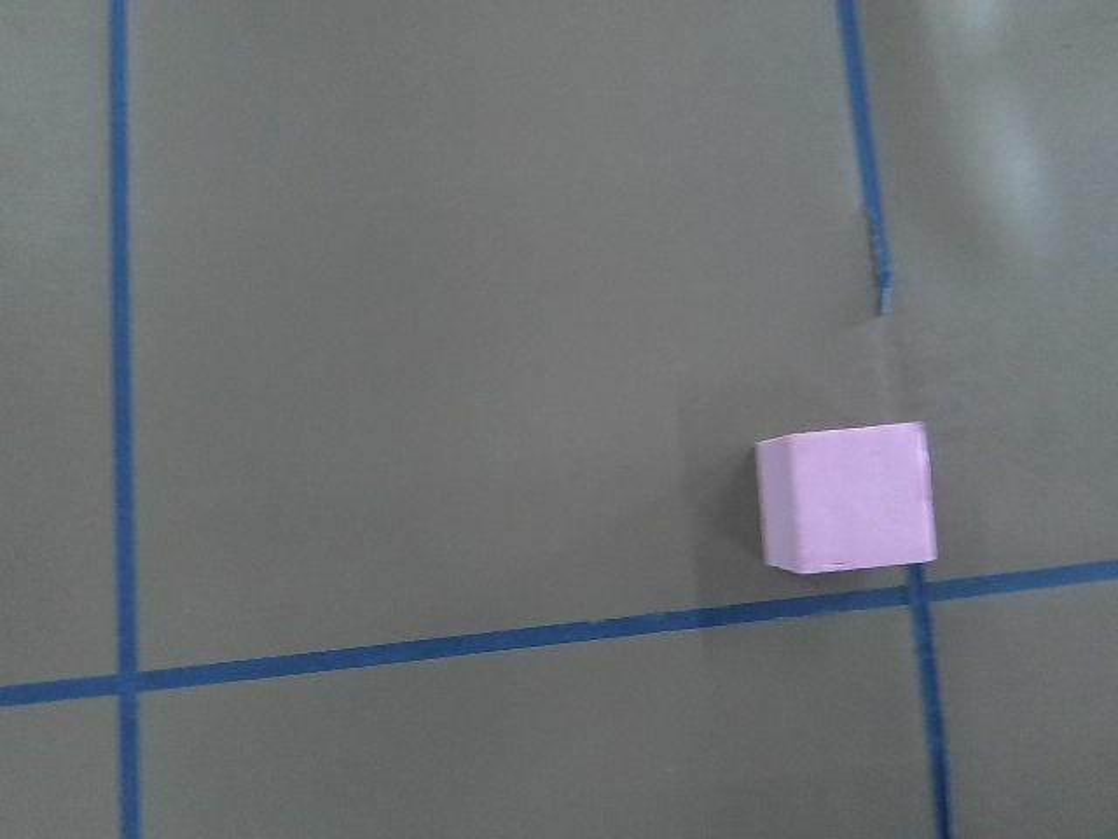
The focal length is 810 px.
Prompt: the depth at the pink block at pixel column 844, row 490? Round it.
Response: ~14 inches

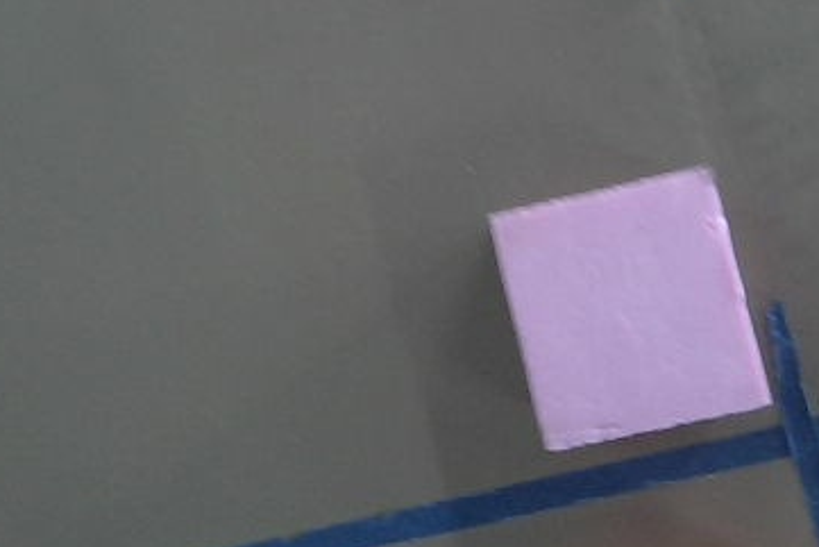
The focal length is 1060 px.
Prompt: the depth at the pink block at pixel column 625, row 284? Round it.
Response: ~12 inches

